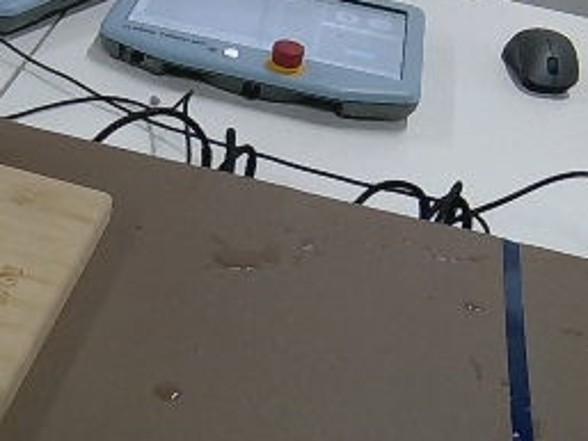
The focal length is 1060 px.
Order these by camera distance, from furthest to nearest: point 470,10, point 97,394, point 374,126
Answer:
point 470,10 > point 374,126 > point 97,394

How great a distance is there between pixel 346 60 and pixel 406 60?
0.062m

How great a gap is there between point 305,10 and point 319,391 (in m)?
0.633

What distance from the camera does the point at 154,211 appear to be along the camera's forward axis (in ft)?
1.989

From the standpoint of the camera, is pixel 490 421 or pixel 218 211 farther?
pixel 218 211

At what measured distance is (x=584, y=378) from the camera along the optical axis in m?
0.566

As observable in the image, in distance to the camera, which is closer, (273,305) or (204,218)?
(273,305)

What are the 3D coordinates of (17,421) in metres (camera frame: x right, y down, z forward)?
(-0.122, 0.089, 0.455)

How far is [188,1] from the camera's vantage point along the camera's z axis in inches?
40.97

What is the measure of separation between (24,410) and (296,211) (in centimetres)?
23.3

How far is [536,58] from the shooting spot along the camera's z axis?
3.639ft

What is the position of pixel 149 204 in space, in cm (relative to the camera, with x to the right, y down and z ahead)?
(-8.4, -0.9, 60.9)

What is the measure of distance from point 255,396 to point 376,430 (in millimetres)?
59

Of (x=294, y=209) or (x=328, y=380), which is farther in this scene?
(x=294, y=209)

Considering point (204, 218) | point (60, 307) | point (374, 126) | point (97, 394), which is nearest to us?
point (97, 394)

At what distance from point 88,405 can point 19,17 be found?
578mm

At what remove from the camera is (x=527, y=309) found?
0.605m

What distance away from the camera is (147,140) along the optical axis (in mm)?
863

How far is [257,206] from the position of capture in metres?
0.632

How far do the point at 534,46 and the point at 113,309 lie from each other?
2.351 feet

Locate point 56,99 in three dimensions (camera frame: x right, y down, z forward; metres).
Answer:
(-0.202, -0.103, 0.891)

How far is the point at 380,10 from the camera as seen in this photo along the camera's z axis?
1.110 metres

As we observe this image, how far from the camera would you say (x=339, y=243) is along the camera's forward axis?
0.621 metres
